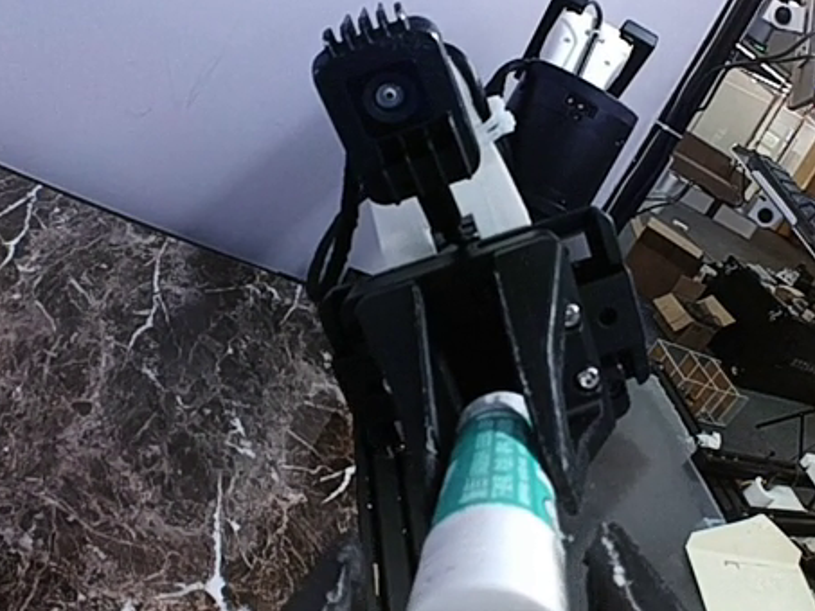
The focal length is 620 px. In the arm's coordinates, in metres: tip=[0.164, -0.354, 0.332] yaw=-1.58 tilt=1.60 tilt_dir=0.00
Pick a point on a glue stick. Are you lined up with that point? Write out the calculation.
Glue stick: at (490, 599)
Spot straight below the gripper: (480, 555)
Error right in the picture ~ -0.005 m
Error up in the picture ~ -0.017 m
Picture right, in the arm's axes = (cos(yaw), sin(yaw)) = (cos(-1.58), sin(-1.58)) = (-0.009, -1.000)
Picture up, in the arm's axes = (-sin(yaw), cos(yaw)) = (1.000, -0.009)
Move = error right * picture right + error up * picture up = -0.005 * (-0.009, -1.000) + (-0.017) * (1.000, -0.009) = (-0.017, 0.005) m
Goal = tip + move = (0.164, -0.354) + (-0.017, 0.005) = (0.147, -0.349) m
Distance to move = sqrt((-0.017)**2 + 0.005**2) = 0.018 m
Lined up (within 0.02 m)? 0.018 < 0.02, so yes
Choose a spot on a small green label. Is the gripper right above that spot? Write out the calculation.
Small green label: at (493, 469)
Spot straight below the gripper: (480, 555)
Error right in the picture ~ 0.001 m
Error up in the picture ~ 0.019 m
Picture right, in the arm's axes = (cos(yaw), sin(yaw)) = (cos(-1.58), sin(-1.58)) = (-0.009, -1.000)
Picture up, in the arm's axes = (-sin(yaw), cos(yaw)) = (1.000, -0.009)
Move = error right * picture right + error up * picture up = 0.001 * (-0.009, -1.000) + 0.019 * (1.000, -0.009) = (0.019, -0.001) m
Goal = tip + move = (0.164, -0.354) + (0.019, -0.001) = (0.183, -0.355) m
Distance to move = sqrt(0.019**2 + (-0.001)**2) = 0.019 m
Lined up (within 0.02 m)? 0.019 < 0.02, so yes
